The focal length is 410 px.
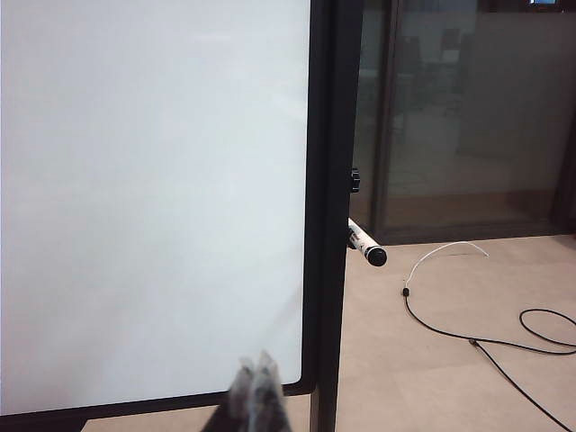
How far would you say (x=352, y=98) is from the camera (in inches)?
12.43

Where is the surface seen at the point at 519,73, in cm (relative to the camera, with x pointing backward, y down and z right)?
(-208.1, -71.5, 114.7)

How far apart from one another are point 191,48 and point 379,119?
6.316 ft

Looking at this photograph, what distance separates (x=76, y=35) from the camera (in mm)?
284

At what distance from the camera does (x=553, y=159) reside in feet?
7.55

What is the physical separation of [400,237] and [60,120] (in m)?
2.27

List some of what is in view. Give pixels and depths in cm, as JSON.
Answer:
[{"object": "whiteboard", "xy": [153, 197], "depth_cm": 33.6}, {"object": "pen", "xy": [364, 244], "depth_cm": 33.6}]

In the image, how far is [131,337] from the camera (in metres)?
0.38

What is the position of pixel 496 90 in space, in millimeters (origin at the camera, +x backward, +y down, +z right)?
(-2108, -636, 1041)

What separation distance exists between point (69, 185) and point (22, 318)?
0.13 metres

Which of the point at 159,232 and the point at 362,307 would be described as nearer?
the point at 159,232

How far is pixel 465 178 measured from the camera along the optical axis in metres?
2.30

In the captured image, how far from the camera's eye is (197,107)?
12.38 inches

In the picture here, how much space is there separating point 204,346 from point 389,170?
1.97 meters

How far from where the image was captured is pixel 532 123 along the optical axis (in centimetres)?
220.2

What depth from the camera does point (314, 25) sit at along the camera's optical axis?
11.87 inches

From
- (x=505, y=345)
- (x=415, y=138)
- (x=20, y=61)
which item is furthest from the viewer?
(x=415, y=138)

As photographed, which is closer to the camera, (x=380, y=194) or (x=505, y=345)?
(x=505, y=345)
